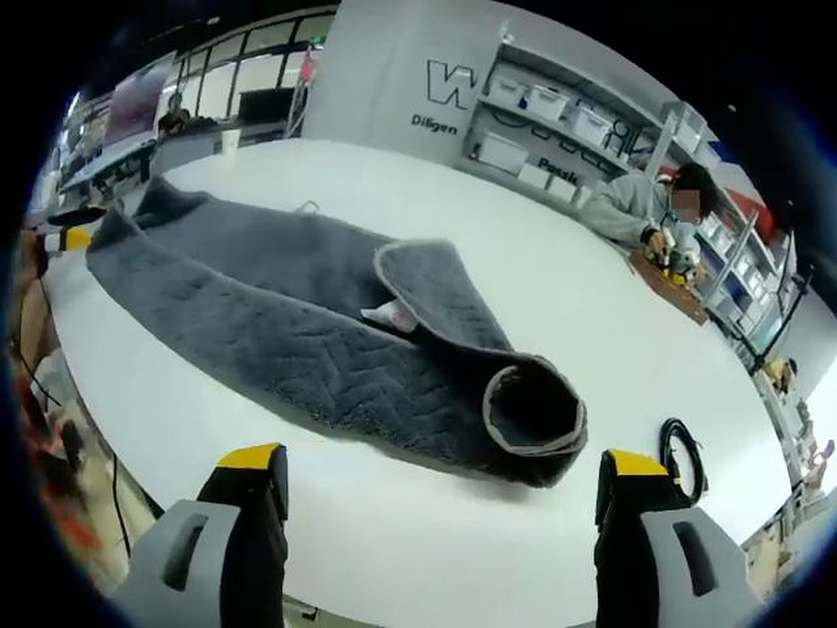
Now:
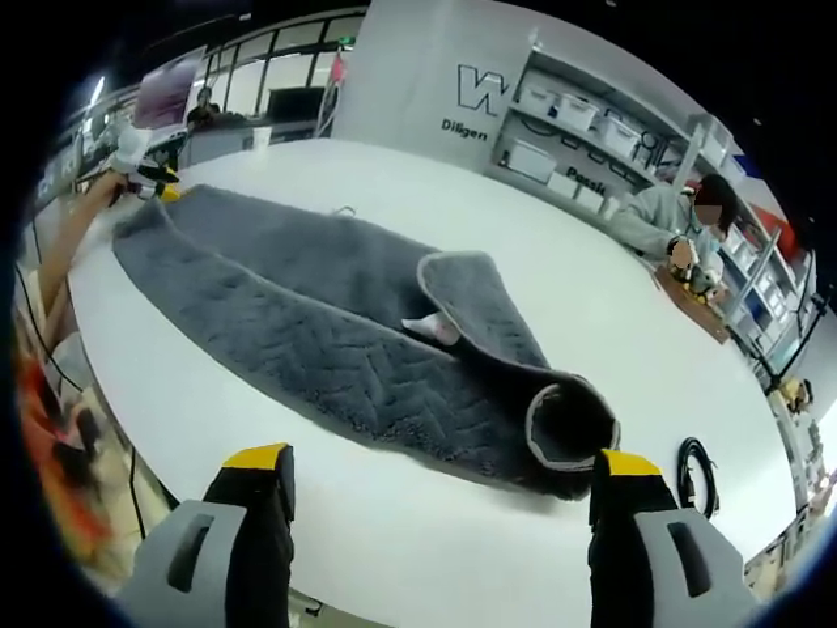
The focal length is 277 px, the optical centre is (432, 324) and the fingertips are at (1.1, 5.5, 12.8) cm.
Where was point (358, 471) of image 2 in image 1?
[319, 460]
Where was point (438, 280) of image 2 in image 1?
[396, 268]
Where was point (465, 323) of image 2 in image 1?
[423, 310]
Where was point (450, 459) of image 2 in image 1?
[409, 446]
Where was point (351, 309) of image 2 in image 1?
[310, 300]
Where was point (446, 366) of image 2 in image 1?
[405, 353]
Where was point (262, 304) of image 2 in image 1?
[227, 302]
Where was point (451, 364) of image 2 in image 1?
[411, 351]
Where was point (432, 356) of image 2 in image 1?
[390, 343]
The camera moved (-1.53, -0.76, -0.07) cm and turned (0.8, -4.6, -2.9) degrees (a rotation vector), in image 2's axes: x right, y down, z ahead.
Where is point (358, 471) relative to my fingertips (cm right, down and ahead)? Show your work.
Same point in image 1: (319, 460)
Lens distortion: too large to triangulate
Depth by eye ≈ 13.8 cm
Right of the camera ≈ -4.2 cm
Down from the camera ≈ 8.4 cm
Offset = (right, down, depth) - fingertips = (-4.2, 8.4, 13.8) - (1.1, 5.5, 12.8) = (-5.3, 2.9, 1.0) cm
Between the fingers? no
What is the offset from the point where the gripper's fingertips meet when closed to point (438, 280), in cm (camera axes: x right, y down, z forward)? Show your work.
Same point in image 1: (396, 268)
Lens distortion: small
Corrected for the turn = (396, 268) rotated by (-0.8, 4.6, 2.9) degrees = (421, 271)
Parallax in x = 421 - 438 = -17 px
Pixels from centre = 421 - 432 = -11 px
Depth = (focal length · move right - pixels from centre · move ahead) / parallax = (277 · (-1.53) - (-11) · (-0.07)) / (-17) = (-423.81 - 0.77) / (-17) = -424.58 / (-17) = 25.0 cm
Right of the camera = (x - centre x) · depth / focal length = (438 - 432) · 25.0 / 277 = 0.5 cm
Down from the camera = (y - centre y) · depth / focal length = (280 - 324) · 25.0 / 277 = -4.0 cm
Offset = (right, down, depth) - fingertips = (0.5, -4.0, 25.0) - (1.1, 5.5, 12.8) = (-0.6, -9.5, 12.2) cm
Between the fingers? no
